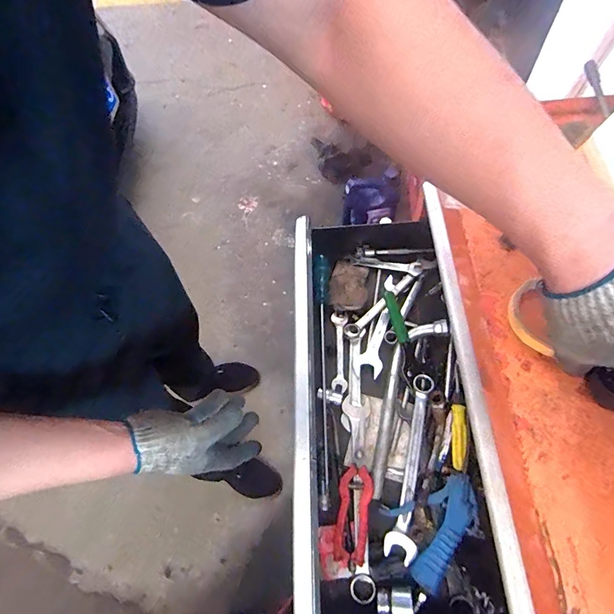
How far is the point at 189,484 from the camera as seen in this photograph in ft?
4.264

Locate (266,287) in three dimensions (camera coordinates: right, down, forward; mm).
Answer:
(-175, -85, 1660)

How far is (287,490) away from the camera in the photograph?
4.135ft

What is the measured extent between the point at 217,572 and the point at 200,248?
4.201 feet

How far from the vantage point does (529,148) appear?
24.6 cm

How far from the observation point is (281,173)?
2050 millimetres

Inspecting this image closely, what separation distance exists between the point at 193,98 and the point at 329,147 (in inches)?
39.26

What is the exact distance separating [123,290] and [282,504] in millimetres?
963

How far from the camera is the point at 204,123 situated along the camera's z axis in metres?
2.310

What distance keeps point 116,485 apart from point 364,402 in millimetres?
1082

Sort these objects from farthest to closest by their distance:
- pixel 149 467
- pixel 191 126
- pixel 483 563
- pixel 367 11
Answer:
1. pixel 191 126
2. pixel 483 563
3. pixel 149 467
4. pixel 367 11

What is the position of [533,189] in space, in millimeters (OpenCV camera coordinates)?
(147, -77, 251)

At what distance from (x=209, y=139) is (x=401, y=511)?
7.337ft

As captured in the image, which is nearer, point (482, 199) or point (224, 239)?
point (482, 199)

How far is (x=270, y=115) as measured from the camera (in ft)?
7.440

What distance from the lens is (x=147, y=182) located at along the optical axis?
2.070 metres

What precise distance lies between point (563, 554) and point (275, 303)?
4.466 feet

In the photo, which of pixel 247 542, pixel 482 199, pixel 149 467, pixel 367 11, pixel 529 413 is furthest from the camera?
pixel 247 542

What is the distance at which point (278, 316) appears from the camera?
1580 millimetres

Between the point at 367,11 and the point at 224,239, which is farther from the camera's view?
the point at 224,239

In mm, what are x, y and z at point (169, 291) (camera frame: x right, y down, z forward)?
(-271, -31, 757)

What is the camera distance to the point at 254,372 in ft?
4.670
